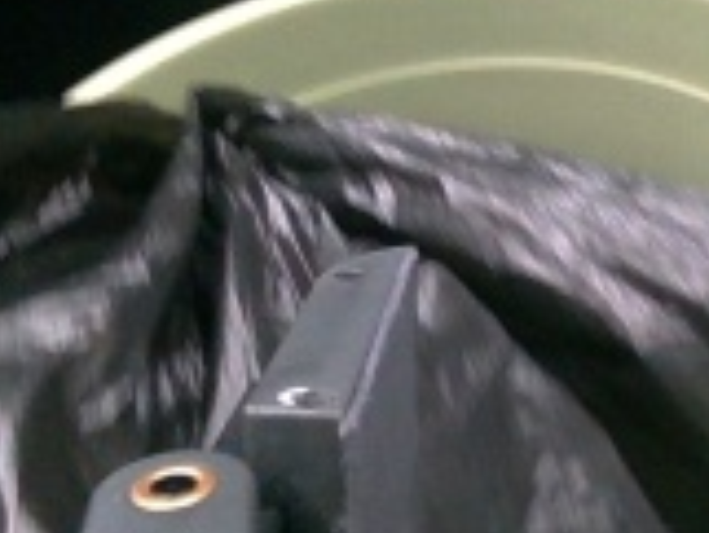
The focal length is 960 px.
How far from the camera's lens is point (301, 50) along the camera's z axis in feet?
0.911

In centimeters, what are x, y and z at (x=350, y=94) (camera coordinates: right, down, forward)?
(0.0, -5.1, 28.7)

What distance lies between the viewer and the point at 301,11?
10.68 inches

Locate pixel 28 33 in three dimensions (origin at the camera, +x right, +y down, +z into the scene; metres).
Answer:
(-0.389, -0.285, 1.235)

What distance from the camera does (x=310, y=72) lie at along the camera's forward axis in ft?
0.925

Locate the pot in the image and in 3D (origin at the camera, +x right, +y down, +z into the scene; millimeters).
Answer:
(565, 33), at (62, -68, 271)

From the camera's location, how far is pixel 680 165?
26.9 cm

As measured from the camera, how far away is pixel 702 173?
0.266 meters

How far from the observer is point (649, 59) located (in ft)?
0.860

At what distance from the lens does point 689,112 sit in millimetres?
261

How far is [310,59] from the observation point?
28.0 centimetres
